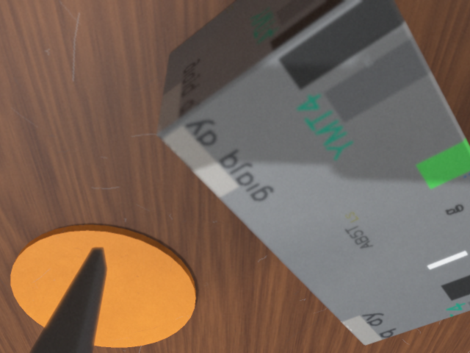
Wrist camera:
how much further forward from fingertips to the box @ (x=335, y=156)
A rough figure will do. approx. 2 cm
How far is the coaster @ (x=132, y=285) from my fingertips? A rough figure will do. approx. 14 cm
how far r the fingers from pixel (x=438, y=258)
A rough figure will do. approx. 6 cm
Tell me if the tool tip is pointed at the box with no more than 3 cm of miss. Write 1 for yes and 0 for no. 1
